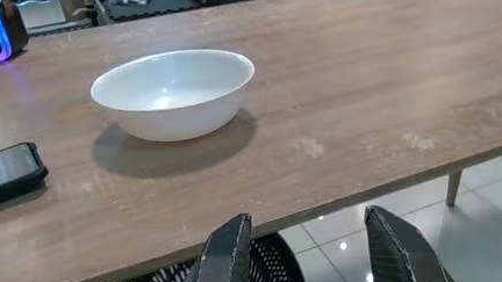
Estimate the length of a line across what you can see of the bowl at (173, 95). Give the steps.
Physical span ~ 12.7 cm
Opposite edges: (98, 105), (245, 87)
Apparent span = sqrt((245 - 98)**2 + (105 - 87)**2) = 148 px
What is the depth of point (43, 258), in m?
0.30
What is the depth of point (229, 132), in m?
0.43
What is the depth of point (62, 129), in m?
0.47
